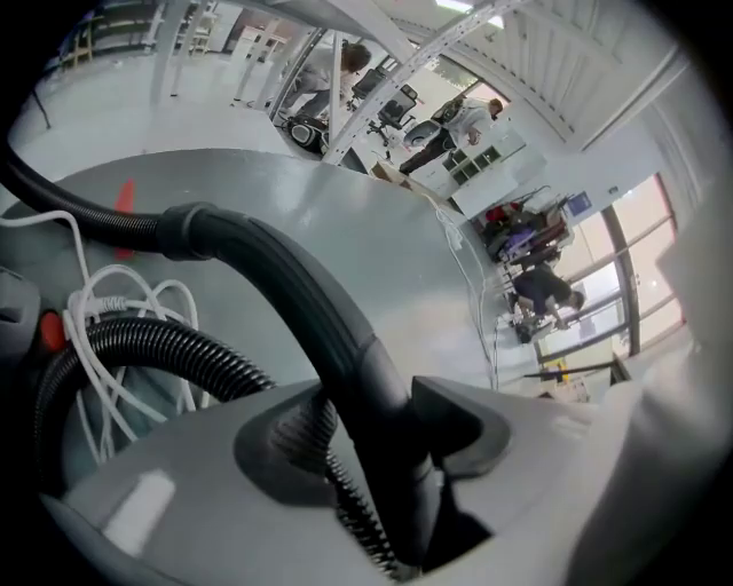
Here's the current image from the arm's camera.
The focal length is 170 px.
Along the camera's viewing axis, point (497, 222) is 234.2 cm out.
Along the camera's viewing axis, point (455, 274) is 68.2 cm out.
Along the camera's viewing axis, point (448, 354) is 40.3 cm out.
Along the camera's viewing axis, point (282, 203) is 25.7 cm out.
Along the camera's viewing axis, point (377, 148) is 212.9 cm out.
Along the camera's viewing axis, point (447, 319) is 47.1 cm out.
